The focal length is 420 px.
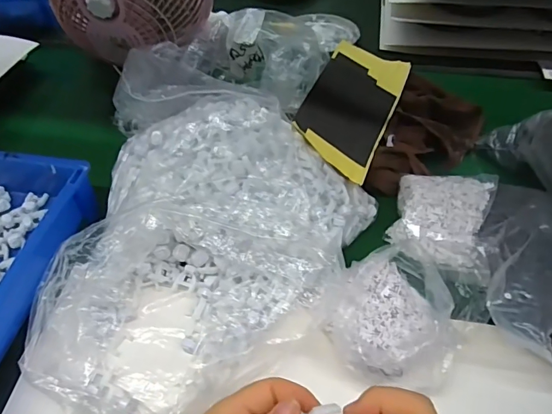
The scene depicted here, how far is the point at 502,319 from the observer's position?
325 millimetres

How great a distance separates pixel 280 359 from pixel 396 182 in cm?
24.7

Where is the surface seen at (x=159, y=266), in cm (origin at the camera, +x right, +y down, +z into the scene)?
(-11.6, 5.9, 40.5)

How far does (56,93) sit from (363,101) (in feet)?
1.720

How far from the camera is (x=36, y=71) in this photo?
654 millimetres

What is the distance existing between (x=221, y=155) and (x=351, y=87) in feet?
0.628

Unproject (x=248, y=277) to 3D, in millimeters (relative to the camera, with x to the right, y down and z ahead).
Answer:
(-26, 67, 390)

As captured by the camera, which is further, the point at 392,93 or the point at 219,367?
the point at 392,93

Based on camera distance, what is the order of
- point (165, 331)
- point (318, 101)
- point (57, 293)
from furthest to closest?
point (318, 101)
point (165, 331)
point (57, 293)

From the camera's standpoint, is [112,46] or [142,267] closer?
[142,267]

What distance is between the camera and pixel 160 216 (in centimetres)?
34.6

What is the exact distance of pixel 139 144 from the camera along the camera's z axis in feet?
1.424

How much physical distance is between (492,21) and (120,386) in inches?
27.73

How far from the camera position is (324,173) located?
1.388 ft

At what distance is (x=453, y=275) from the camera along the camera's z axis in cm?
36.8

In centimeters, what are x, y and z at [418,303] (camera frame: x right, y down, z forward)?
(12.5, 8.6, 37.8)

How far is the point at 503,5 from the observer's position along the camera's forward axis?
2.107ft

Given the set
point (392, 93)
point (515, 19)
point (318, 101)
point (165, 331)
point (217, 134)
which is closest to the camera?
point (165, 331)

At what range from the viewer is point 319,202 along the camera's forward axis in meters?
0.404

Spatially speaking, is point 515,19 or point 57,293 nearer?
point 57,293

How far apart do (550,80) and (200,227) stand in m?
0.571

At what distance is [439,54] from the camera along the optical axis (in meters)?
0.701

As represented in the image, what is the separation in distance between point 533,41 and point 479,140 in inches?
9.70
